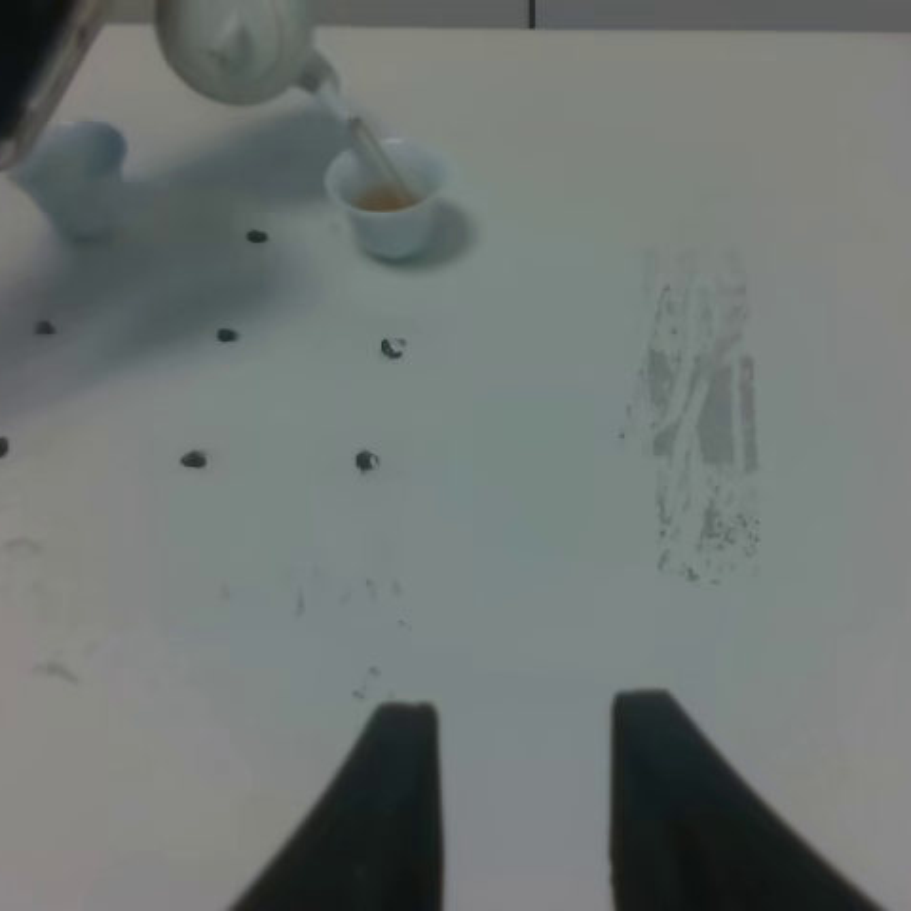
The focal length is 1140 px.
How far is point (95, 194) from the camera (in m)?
0.56
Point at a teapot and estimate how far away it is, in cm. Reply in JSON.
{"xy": [236, 48], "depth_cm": 48.7}
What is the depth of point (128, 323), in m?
0.55
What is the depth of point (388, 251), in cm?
55.4
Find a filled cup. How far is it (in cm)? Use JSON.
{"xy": [380, 200], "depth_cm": 55.5}
